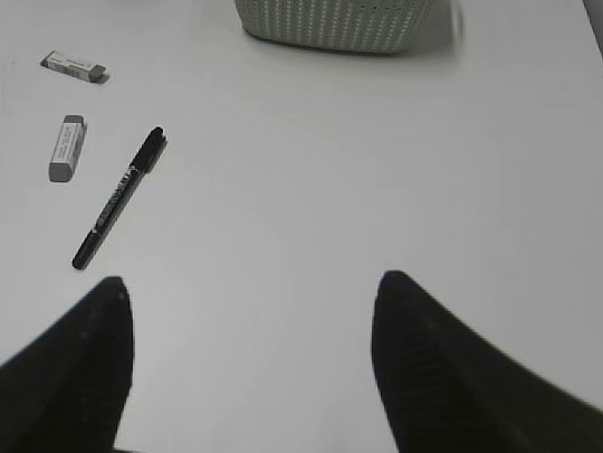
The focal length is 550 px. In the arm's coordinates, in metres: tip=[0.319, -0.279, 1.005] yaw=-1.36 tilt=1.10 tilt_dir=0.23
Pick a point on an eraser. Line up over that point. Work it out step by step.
Eraser: at (66, 147)
Spot straight below the gripper: below the picture
Error right in the picture: about -0.147 m
Error up in the picture: about 0.246 m
Picture right, in the arm's axes = (cos(yaw), sin(yaw)) = (cos(-1.36), sin(-1.36)) = (0.209, -0.978)
Picture up, in the arm's axes = (-sin(yaw), cos(yaw)) = (0.978, 0.209)
Move = error right * picture right + error up * picture up = -0.147 * (0.209, -0.978) + 0.246 * (0.978, 0.209) = (0.210, 0.195) m
Goal = tip + move = (0.319, -0.279) + (0.210, 0.195) = (0.529, -0.084) m
Length of the move = sqrt(0.210^2 + 0.195^2) = 0.287 m
Lined up before moving (within 0.02 m)? 0.287 >= 0.02, so no
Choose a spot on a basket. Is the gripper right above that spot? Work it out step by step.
Basket: at (338, 2)
Spot straight below the gripper: below the picture
Error right in the picture: about 0.074 m
Error up in the picture: about 0.377 m
Picture right, in the arm's axes = (cos(yaw), sin(yaw)) = (cos(-1.36), sin(-1.36)) = (0.209, -0.978)
Picture up, in the arm's axes = (-sin(yaw), cos(yaw)) = (0.978, 0.209)
Move = error right * picture right + error up * picture up = 0.074 * (0.209, -0.978) + 0.377 * (0.978, 0.209) = (0.384, 0.006) m
Goal = tip + move = (0.319, -0.279) + (0.384, 0.006) = (0.703, -0.273) m
Length of the move = sqrt(0.384^2 + 0.006^2) = 0.384 m
Lined up (within 0.02 m)? 0.384 >= 0.02, so no
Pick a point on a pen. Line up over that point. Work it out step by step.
Pen: at (117, 196)
Spot straight below the gripper: below the picture
Error right in the picture: about -0.102 m
Error up in the picture: about 0.201 m
Picture right, in the arm's axes = (cos(yaw), sin(yaw)) = (cos(-1.36), sin(-1.36)) = (0.209, -0.978)
Picture up, in the arm's axes = (-sin(yaw), cos(yaw)) = (0.978, 0.209)
Move = error right * picture right + error up * picture up = -0.102 * (0.209, -0.978) + 0.201 * (0.978, 0.209) = (0.175, 0.142) m
Goal = tip + move = (0.319, -0.279) + (0.175, 0.142) = (0.494, -0.137) m
Length of the move = sqrt(0.175^2 + 0.142^2) = 0.225 m
Lined up before moving (within 0.02 m)? 0.225 >= 0.02, so no
